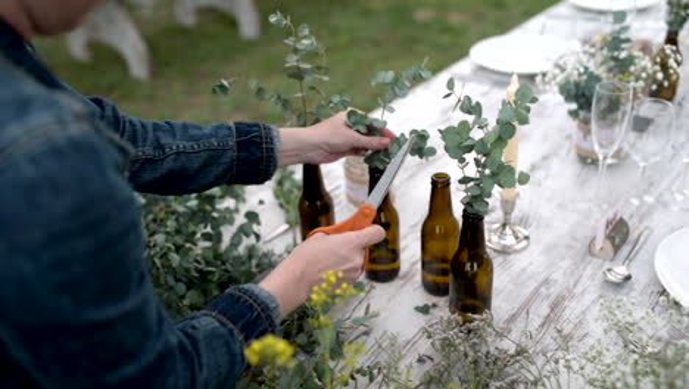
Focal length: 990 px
If I'm looking through this camera, how far away is the white plate located at (518,53)?
2.4 metres
The orange-handled scissors located at (371,201) closer than the wine glass located at (608,123)? (yes/no)
yes
If I'm looking through this camera, how far away is the brown glass bottle located at (439,237)?
1.7 metres
What distance is there between the brown glass bottle located at (439,237) and point (495,90)?
0.7 metres
which one closer to camera, the flower arrangement located at (610,67) or point (495,90)?
the flower arrangement located at (610,67)
How far is the white plate located at (518,53) from the orange-handled scissors located at (371,201)?
1.0 metres
Quick one: depth of point (626,170)?
2.0 metres
